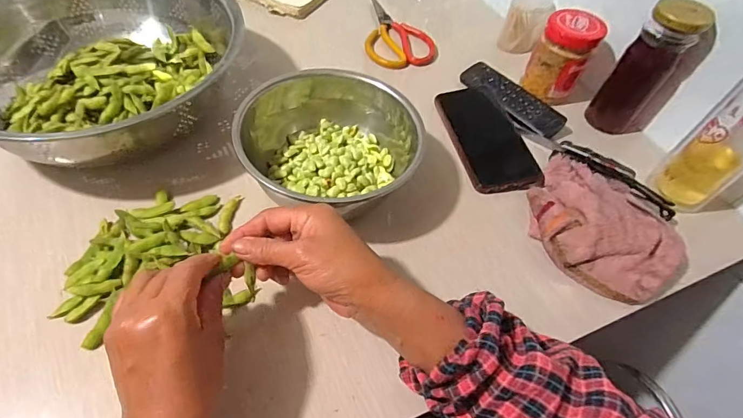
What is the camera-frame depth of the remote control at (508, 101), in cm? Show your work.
Edge pixels: (466, 69), (566, 135)
Physical size across the view ≈ 15.8 cm
Apparent size = sqrt((566 - 466)^2 + (135 - 69)^2) = 120 px
Focal length ≈ 420 px
Distance = focal length * physical size / apparent size = 420 * 15.8 / 120 = 55.3 cm
